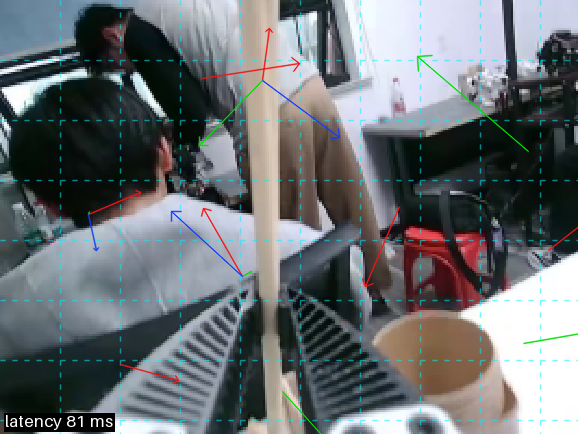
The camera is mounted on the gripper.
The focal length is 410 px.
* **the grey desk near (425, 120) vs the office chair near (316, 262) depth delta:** 150 centimetres
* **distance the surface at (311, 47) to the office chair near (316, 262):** 194 centimetres
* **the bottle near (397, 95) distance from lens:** 224 centimetres
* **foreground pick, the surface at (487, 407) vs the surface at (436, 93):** the surface at (487, 407)
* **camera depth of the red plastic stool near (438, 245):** 130 centimetres
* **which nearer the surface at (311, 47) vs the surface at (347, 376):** the surface at (347, 376)
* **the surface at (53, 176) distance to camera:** 51 centimetres
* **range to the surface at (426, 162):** 204 centimetres
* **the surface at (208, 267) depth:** 49 centimetres
